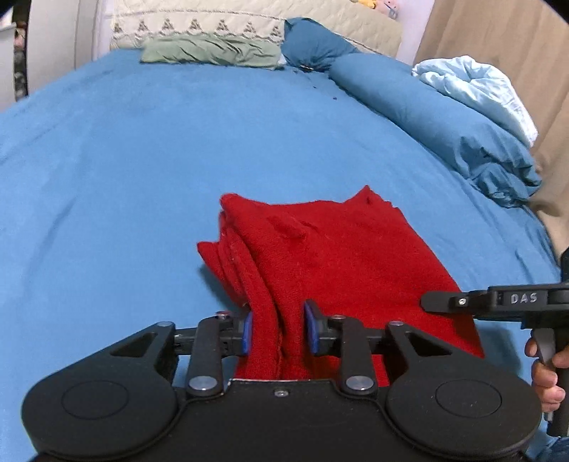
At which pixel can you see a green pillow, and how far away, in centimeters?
[210, 51], 86.2 centimeters

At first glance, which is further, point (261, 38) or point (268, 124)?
point (261, 38)

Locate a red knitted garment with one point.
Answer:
(327,256)

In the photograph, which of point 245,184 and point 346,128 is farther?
point 346,128

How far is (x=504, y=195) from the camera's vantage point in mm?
507

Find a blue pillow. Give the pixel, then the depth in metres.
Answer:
(313,42), 1.081 metres

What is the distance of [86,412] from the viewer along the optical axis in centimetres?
4.0

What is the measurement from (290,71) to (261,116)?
751 millimetres

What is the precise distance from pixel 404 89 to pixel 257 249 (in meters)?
0.783

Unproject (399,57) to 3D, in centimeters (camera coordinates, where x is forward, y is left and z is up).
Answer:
(129.8, -79.3, 127.3)

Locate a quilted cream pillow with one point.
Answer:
[199,25]

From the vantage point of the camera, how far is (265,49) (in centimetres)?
93.3

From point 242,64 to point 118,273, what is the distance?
42.51 inches

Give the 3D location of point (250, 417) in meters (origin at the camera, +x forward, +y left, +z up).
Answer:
(0.050, 0.007, -0.039)

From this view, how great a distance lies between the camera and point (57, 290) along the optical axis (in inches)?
5.99

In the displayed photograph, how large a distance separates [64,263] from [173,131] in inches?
11.17

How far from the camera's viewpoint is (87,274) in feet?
0.562

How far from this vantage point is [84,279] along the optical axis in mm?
168

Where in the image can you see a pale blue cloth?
(477, 89)

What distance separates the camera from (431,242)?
314 millimetres

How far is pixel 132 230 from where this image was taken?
0.703ft

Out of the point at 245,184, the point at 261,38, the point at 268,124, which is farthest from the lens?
the point at 261,38

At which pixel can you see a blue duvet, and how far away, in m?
(444, 117), 0.519 m
